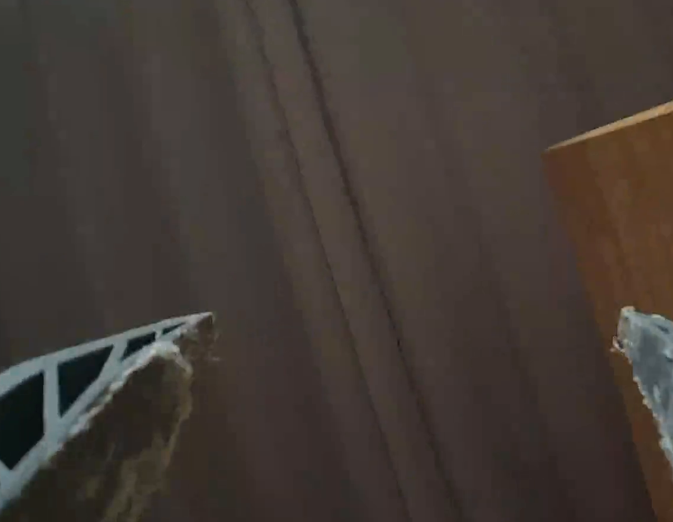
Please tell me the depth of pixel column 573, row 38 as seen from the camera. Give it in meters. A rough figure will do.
Approximately 0.93 meters.
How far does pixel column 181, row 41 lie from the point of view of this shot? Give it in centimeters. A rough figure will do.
Approximately 105 centimeters.
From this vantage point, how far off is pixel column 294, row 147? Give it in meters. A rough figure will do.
Approximately 1.03 meters.
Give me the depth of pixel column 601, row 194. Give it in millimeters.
Approximately 307 millimeters.
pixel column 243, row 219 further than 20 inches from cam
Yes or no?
Yes.
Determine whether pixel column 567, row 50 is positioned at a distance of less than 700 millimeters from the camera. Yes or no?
No.
